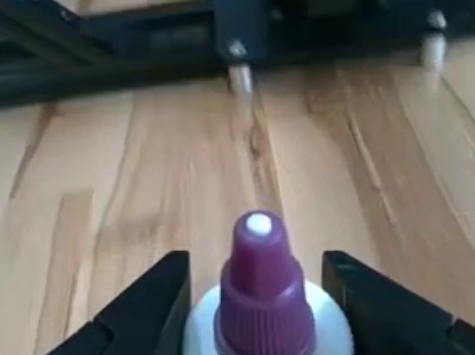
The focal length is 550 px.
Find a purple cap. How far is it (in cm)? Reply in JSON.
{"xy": [265, 328], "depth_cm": 7.8}
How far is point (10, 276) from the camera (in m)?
0.229
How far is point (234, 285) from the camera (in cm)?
7.8
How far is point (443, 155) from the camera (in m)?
0.245
